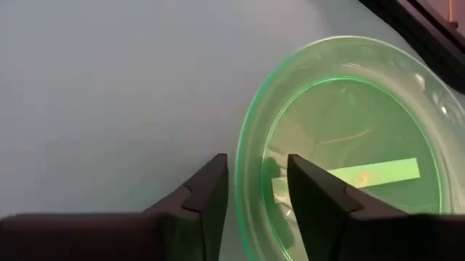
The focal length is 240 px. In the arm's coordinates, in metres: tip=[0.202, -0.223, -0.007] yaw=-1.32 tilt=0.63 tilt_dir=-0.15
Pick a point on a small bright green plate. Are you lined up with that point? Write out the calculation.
Small bright green plate: at (348, 144)
Where the gripper would land if lowered straight down: (250, 171)
Offset right in the picture ~ 0.061 m
Offset up in the picture ~ 0.016 m
Picture right, in the arm's axes = (cos(yaw), sin(yaw)) = (cos(-1.32), sin(-1.32)) = (0.248, -0.969)
Picture up, in the arm's axes = (-sin(yaw), cos(yaw)) = (0.969, 0.248)
Move = offset right * picture right + offset up * picture up = 0.061 * (0.248, -0.969) + 0.016 * (0.969, 0.248) = (0.031, -0.055) m
New position = tip + move = (0.202, -0.223) + (0.031, -0.055) = (0.233, -0.278) m
Distance to move = sqrt(0.031**2 + (-0.055)**2) = 0.063 m
Lined up (within 0.02 m)? 0.063 >= 0.02, so no
